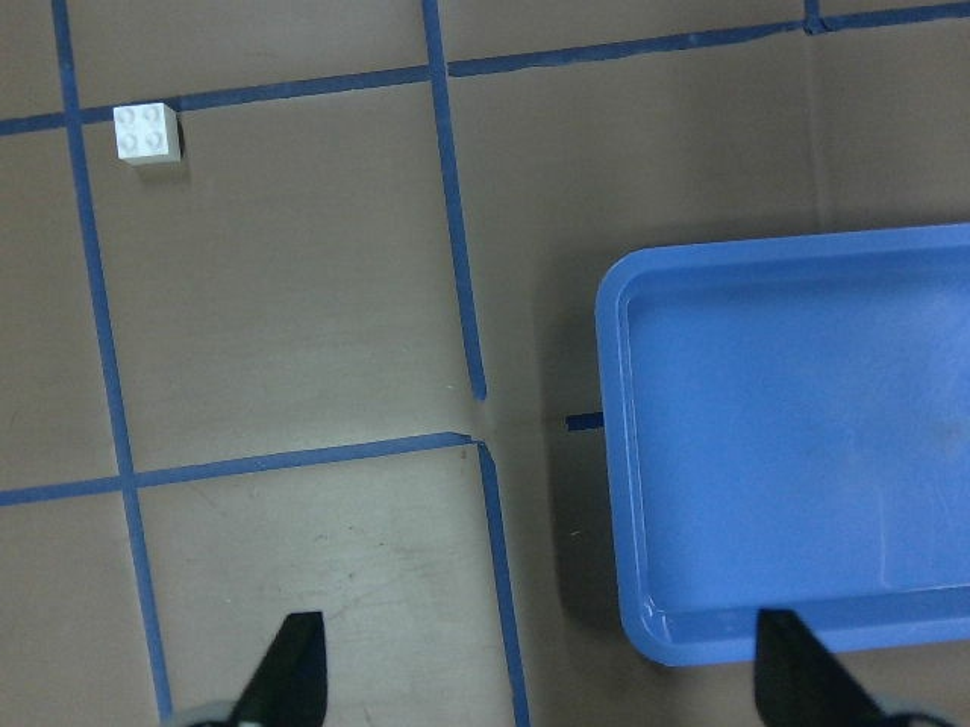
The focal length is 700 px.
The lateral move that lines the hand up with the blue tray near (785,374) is 0.185m to the right.
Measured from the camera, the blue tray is 0.468m away.
